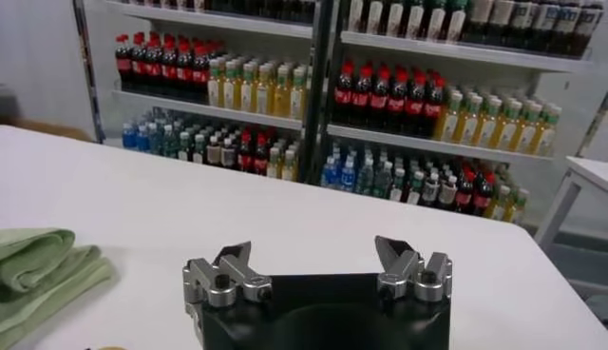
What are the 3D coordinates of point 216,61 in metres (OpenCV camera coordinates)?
(-0.384, -0.493, 1.320)

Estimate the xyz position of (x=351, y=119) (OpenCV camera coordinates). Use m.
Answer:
(0.182, -0.247, 1.317)

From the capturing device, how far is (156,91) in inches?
55.42

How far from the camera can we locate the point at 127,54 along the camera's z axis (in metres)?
1.363

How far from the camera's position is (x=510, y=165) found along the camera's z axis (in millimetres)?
1544

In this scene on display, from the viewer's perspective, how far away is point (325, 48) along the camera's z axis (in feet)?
3.746

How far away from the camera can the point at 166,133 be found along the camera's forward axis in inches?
57.39

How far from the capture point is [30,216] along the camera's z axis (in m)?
0.457

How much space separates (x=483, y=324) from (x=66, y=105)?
281.2cm

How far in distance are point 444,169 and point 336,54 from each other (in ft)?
2.308

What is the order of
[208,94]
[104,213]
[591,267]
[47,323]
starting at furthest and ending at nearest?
1. [591,267]
2. [208,94]
3. [104,213]
4. [47,323]

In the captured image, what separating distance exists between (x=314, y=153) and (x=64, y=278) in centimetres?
100.5

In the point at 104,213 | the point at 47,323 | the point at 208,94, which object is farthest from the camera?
the point at 208,94

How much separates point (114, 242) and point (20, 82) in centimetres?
266.8

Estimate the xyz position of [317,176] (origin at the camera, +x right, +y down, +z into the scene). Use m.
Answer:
(0.046, -0.010, 1.417)

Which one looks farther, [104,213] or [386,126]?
[386,126]

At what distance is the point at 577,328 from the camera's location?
1.287ft

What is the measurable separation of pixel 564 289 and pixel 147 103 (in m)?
1.517

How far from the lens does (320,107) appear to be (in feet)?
3.951

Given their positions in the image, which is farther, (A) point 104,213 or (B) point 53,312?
(A) point 104,213

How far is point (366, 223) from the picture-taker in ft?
1.773

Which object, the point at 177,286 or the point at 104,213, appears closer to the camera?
the point at 177,286

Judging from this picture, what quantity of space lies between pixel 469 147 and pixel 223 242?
3.663 feet
